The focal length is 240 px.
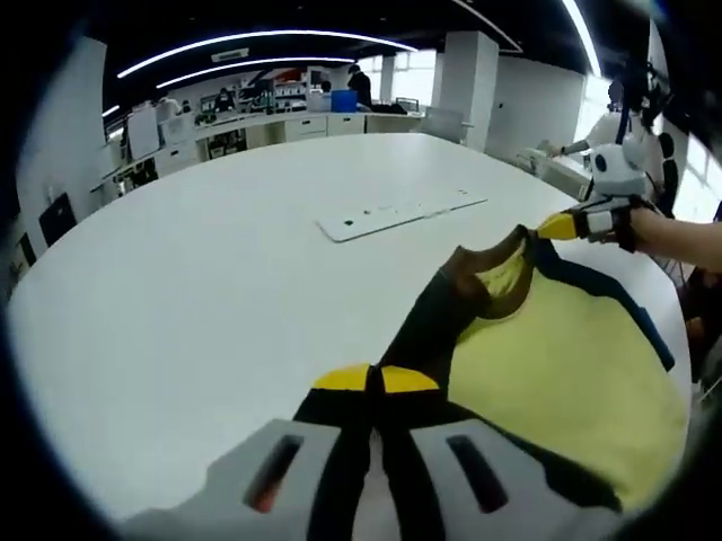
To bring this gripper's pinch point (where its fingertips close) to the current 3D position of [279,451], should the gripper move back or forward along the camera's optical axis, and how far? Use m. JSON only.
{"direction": "back", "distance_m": 0.079}

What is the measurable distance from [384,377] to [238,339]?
0.115 metres

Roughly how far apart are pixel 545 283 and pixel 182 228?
0.472 meters

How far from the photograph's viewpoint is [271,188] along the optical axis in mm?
358

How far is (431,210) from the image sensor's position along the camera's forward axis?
319mm

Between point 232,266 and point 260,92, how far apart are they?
5693 mm

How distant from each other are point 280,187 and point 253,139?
4.338 meters

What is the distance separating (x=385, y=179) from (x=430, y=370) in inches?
13.58

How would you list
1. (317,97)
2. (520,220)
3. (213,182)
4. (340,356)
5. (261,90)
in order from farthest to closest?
(261,90), (317,97), (213,182), (520,220), (340,356)

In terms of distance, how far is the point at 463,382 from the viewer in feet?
0.429

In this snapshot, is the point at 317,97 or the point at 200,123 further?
the point at 200,123

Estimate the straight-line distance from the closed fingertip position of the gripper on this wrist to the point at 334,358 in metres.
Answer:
0.033

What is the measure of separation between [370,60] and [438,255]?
7238 millimetres

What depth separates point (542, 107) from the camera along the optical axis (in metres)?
2.894

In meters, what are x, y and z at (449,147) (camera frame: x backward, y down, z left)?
(-0.756, -0.425, -0.282)

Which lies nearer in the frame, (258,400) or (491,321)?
(258,400)

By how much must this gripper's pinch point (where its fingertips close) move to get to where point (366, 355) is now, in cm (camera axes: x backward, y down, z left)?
(-2.5, 1.0, 0.1)

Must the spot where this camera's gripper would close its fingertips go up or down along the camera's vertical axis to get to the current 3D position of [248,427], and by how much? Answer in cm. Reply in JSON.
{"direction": "down", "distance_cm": 4.5}

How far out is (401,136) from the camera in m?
0.810

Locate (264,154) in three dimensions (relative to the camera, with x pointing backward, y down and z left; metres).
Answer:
(-0.551, -0.297, 0.291)

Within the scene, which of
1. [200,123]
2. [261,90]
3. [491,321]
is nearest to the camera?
[491,321]

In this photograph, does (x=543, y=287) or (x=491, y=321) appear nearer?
(x=491, y=321)

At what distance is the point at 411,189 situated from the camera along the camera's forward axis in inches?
14.68

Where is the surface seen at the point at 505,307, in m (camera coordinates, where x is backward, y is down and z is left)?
(-0.179, 0.037, -0.115)

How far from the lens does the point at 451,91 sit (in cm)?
321.4

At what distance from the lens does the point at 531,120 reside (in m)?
3.188

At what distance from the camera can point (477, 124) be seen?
337.2cm
